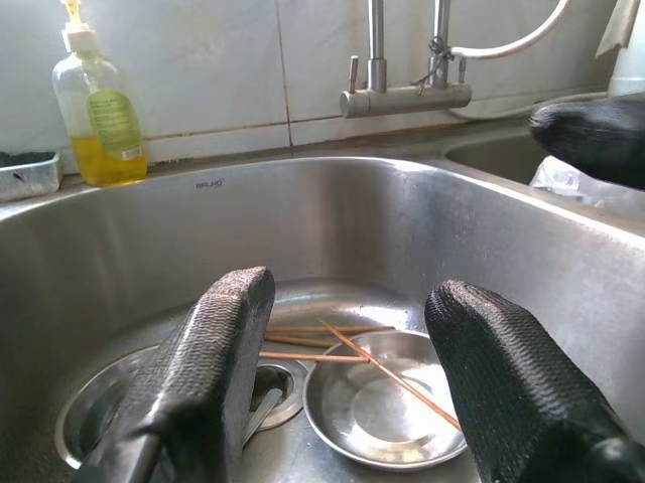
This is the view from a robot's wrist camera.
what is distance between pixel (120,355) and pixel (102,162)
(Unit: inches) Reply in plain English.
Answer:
approx 8.1 inches
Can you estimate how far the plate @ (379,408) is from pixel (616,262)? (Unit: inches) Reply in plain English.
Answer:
About 9.3 inches.
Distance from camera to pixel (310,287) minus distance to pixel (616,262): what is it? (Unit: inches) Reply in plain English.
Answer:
11.1 inches, approximately.
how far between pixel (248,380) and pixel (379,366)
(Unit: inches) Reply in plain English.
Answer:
Around 14.2 inches.
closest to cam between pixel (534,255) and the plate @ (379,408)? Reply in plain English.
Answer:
Pixel (534,255) is the nearer one.
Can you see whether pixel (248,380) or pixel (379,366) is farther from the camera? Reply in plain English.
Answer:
The farther one is pixel (379,366).
